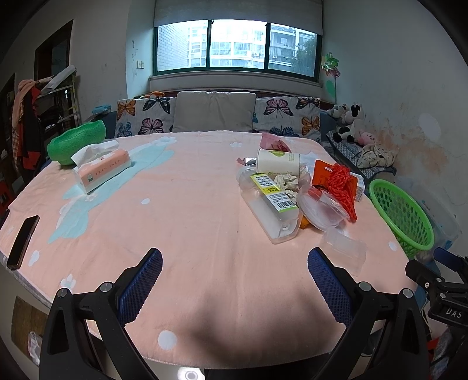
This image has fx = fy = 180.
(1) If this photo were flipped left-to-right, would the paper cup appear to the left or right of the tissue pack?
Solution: Left
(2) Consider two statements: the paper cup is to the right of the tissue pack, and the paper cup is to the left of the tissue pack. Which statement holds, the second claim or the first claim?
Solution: The first claim
